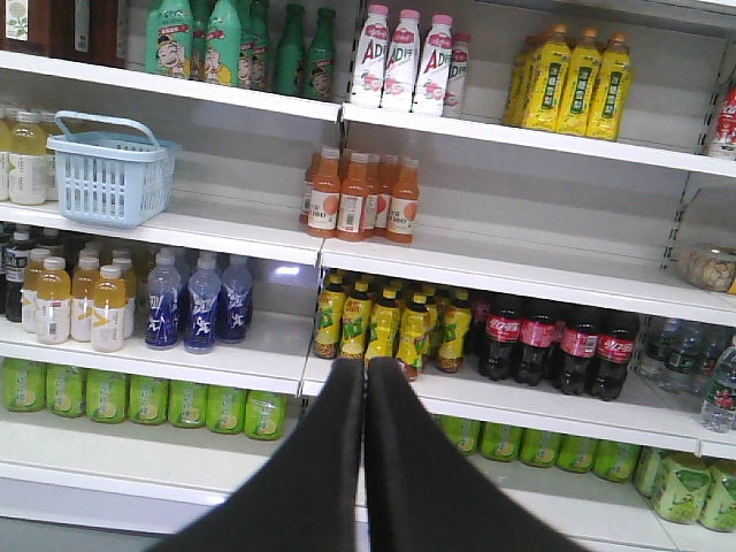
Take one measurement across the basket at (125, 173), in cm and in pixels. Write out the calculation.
True span ≈ 23.5 cm
Endpoints: (55, 163), (171, 180)
Apparent span = √((171 − 55)² + (180 − 163)²) = 117 px
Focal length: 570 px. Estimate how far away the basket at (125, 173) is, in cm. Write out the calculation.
Depth = focal length × true span / apparent span = 570 × 23.5 / 117 = 114.5 cm
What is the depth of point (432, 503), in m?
0.068
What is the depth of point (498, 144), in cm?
143.4
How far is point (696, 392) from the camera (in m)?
1.466
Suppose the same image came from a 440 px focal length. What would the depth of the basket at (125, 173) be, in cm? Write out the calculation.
Depth = focal length × true span / apparent span = 440 × 23.5 / 117 = 88.4 cm
